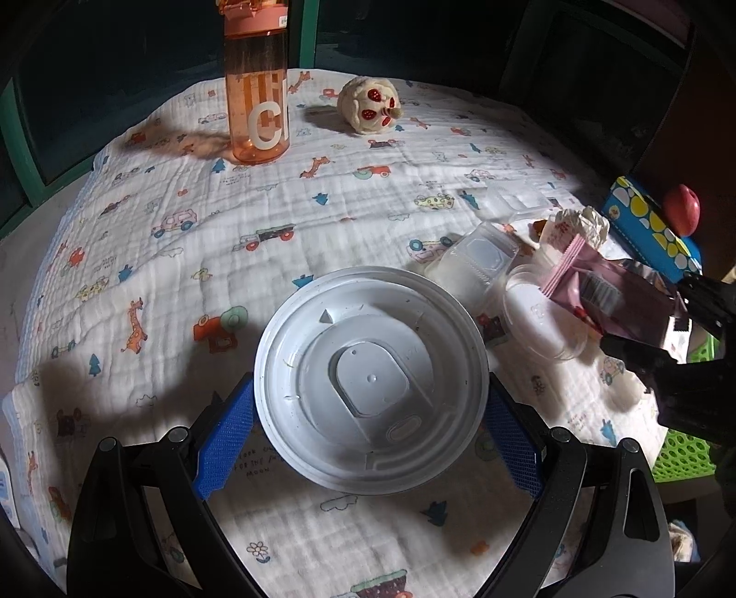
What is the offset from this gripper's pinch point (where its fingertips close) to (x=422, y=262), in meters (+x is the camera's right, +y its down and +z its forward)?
(0.044, -0.064, 0.104)

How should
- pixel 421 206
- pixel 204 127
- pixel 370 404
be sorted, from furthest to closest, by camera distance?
pixel 204 127, pixel 421 206, pixel 370 404

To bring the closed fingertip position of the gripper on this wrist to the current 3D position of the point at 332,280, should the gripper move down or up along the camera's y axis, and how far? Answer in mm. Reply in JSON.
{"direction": "up", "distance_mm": 42}

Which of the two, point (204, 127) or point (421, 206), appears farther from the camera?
point (204, 127)

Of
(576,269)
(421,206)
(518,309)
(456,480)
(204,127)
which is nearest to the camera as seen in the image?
(456,480)

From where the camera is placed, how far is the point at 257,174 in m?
0.278

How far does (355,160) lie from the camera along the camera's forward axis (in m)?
0.313

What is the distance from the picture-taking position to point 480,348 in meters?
0.111

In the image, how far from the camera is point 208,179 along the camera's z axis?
0.266 metres

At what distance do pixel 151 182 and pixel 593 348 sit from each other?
0.534 m

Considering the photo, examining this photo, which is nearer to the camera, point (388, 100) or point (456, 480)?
point (456, 480)

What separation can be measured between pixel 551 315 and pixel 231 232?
0.301 meters

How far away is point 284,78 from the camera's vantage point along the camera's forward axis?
8.97 inches

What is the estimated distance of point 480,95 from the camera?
57.3cm

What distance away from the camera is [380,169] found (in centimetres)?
30.4

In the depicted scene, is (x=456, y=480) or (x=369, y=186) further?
(x=369, y=186)

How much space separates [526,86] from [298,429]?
982 mm

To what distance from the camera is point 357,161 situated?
31.1 centimetres

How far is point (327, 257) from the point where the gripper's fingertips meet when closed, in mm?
120

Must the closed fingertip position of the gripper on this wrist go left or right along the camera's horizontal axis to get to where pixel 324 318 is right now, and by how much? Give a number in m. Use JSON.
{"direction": "left", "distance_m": 0.020}

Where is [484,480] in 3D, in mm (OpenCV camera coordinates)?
(73, 117, 143)

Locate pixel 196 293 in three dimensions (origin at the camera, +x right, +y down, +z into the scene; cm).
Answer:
(-13.5, -0.3, 19.0)

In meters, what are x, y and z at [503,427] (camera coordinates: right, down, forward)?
(0.048, 0.047, 0.087)

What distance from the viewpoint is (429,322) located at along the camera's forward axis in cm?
12.3

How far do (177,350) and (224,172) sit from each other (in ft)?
0.711

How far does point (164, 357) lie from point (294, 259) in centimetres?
12.7

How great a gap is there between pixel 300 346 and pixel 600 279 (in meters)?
0.197
